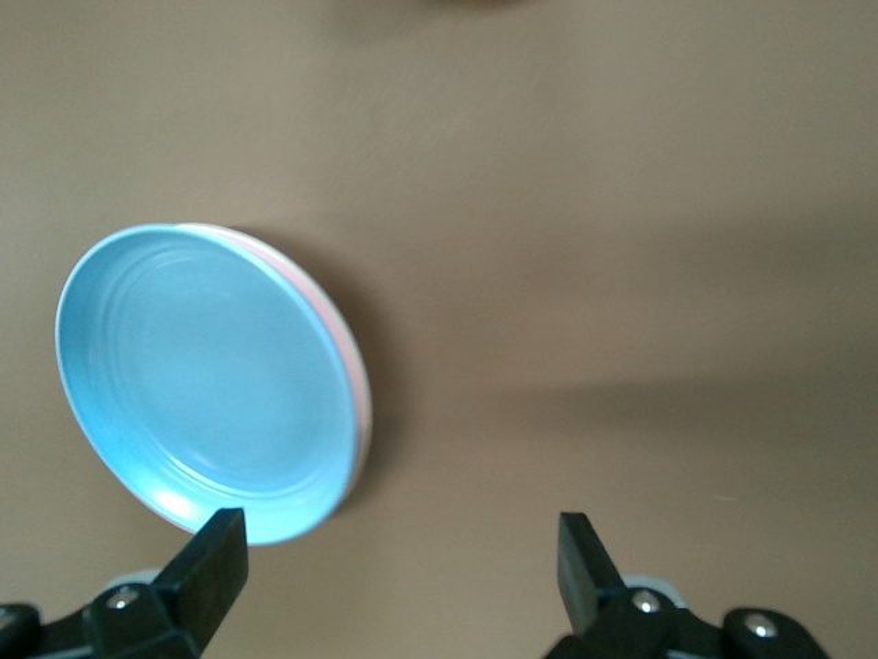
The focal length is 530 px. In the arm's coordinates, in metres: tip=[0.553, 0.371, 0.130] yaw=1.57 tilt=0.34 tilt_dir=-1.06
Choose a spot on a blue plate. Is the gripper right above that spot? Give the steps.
Blue plate: at (206, 378)
Spot straight below the gripper: (494, 371)
Error right in the image ≈ -0.173 m
Error up in the image ≈ -0.012 m
Image right, in the arm's axes = (cos(yaw), sin(yaw)) = (cos(1.57), sin(1.57)) = (0.001, 1.000)
Image up, in the arm's axes = (-sin(yaw), cos(yaw)) = (-1.000, 0.001)
Move = error right × image right + error up × image up = -0.173 × (0.001, 1.000) + (-0.012) × (-1.000, 0.001) = (0.012, -0.173) m
Goal = tip + move = (0.553, 0.371) + (0.012, -0.173) = (0.565, 0.198) m
Length of the move = √(0.012² + (-0.173)²) = 0.173 m
Lined up (within 0.02 m)? 0.173 ≥ 0.02, so no
